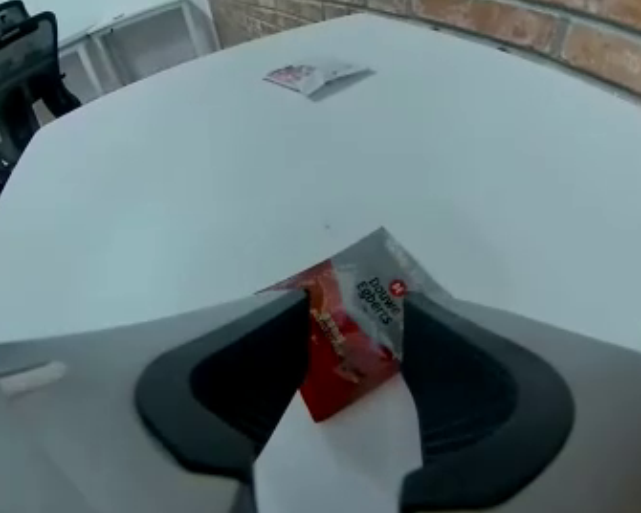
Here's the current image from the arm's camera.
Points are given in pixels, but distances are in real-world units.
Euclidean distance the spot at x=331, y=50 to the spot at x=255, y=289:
31.0 cm
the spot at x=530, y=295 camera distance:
11.5 cm
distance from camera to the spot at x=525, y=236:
12.9 cm
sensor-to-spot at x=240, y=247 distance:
16.0 cm
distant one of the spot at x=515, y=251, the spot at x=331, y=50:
the spot at x=331, y=50
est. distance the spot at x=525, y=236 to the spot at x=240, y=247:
15.1 cm
